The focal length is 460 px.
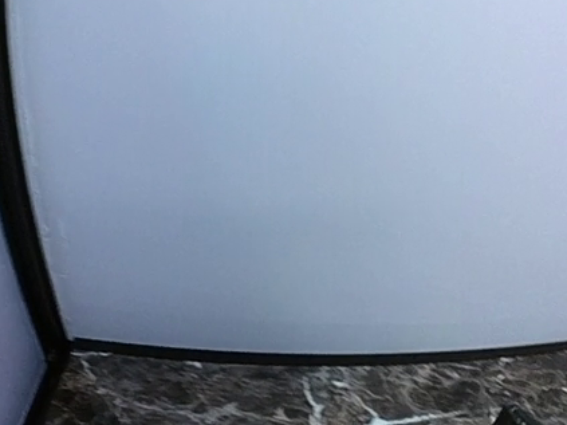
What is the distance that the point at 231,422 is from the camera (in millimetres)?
441

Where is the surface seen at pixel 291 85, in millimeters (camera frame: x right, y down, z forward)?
(7, -115, 406)

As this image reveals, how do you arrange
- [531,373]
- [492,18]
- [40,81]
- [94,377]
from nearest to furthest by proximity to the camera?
[492,18]
[40,81]
[94,377]
[531,373]

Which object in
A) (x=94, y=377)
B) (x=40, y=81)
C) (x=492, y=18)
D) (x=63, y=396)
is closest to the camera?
(x=492, y=18)

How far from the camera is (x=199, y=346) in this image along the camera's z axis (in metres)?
0.554

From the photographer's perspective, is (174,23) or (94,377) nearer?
(174,23)

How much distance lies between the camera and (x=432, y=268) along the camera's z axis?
50.5 cm

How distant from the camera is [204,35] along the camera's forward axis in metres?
0.383

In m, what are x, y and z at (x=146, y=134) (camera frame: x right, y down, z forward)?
(-0.132, -0.074, 0.427)

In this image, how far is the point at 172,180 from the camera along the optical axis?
45.0 centimetres

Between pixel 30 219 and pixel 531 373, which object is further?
pixel 531 373

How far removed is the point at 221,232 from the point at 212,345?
0.539ft

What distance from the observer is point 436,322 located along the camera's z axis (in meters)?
0.544

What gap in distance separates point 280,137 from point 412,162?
0.133m

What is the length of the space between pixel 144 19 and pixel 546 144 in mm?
424

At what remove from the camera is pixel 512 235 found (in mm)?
487

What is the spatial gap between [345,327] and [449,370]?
0.142m

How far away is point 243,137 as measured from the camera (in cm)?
42.9

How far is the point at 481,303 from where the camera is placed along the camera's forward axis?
534 mm

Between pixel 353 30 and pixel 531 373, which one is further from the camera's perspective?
pixel 531 373

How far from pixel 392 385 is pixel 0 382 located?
0.444 m

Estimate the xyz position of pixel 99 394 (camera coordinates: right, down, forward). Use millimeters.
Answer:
(-203, 201, 453)

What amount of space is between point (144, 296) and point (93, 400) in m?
0.136
